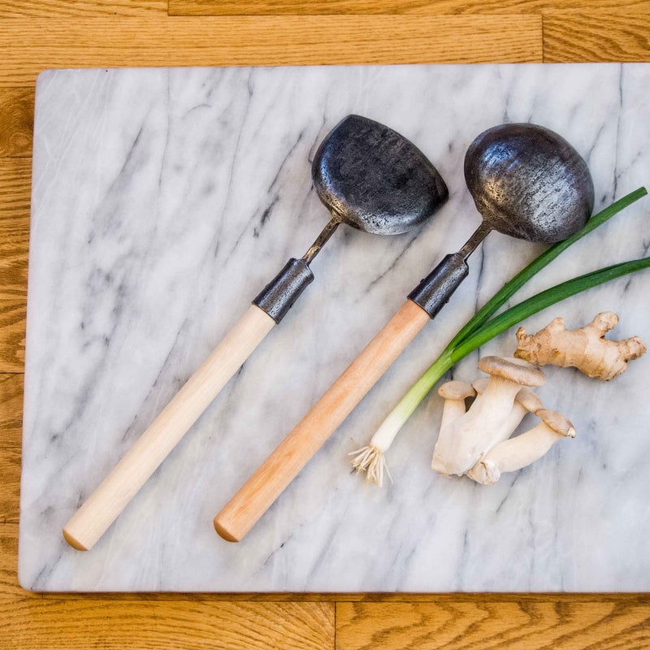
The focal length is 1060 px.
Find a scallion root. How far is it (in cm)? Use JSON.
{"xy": [370, 464], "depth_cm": 81.3}
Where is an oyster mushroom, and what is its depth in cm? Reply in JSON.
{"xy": [484, 415], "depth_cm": 79.3}
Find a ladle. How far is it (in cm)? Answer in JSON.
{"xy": [356, 200], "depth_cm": 81.3}
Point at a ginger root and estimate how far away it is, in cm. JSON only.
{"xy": [581, 347], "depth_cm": 80.3}
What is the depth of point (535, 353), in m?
0.809
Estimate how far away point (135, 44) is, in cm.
92.4
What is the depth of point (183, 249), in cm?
85.8
